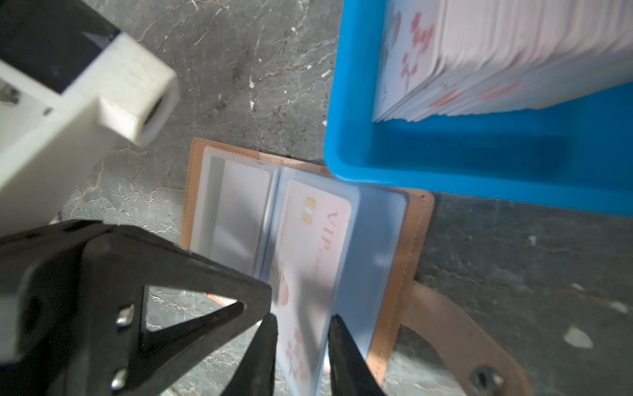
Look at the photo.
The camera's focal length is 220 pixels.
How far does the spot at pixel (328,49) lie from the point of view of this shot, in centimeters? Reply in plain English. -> The depth of the spot at pixel (328,49) is 12.6 centimeters.
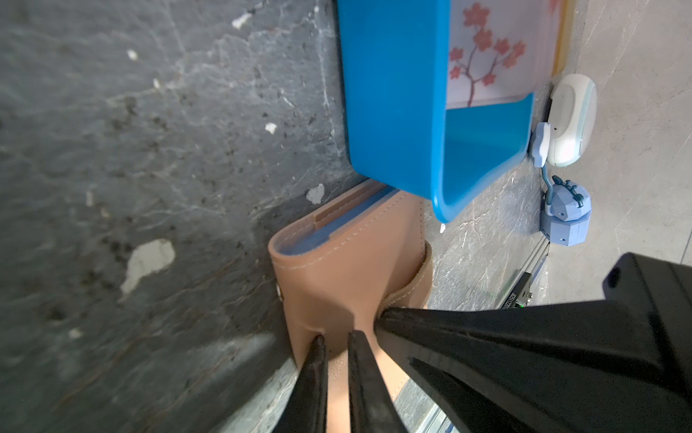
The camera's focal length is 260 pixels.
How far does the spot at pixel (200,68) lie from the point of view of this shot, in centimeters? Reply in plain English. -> The depth of the spot at pixel (200,68) is 5.9 centimeters.
